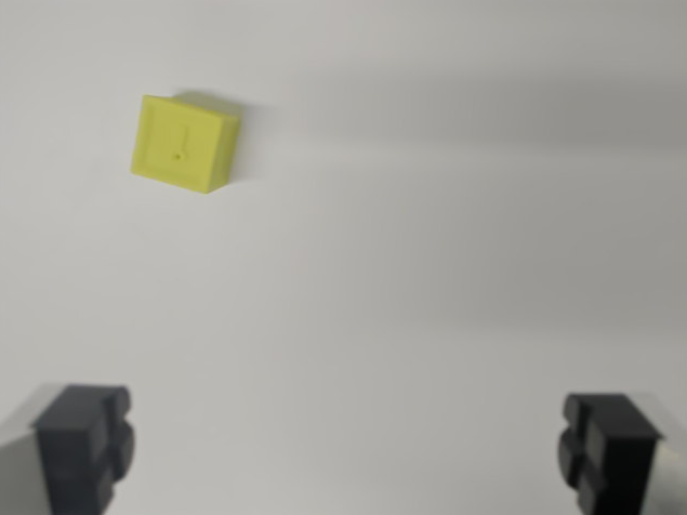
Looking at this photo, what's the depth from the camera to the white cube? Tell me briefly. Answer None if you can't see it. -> None
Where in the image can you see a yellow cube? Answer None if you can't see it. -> (182,144)
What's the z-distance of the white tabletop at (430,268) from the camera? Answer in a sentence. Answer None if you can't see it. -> The camera depth at the white tabletop at (430,268) is 44.7 centimetres.
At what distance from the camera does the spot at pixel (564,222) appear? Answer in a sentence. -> The spot at pixel (564,222) has a depth from the camera of 43.5 centimetres.
